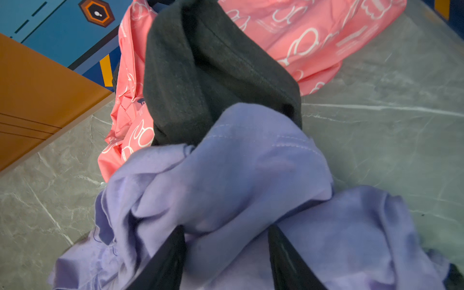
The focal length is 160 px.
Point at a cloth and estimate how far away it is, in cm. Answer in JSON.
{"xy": [189, 92], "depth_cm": 10.1}
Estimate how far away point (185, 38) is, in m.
0.098
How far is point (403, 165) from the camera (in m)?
0.189
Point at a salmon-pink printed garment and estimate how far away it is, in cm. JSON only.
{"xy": [308, 32], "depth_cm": 14.3}
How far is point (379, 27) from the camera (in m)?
0.192
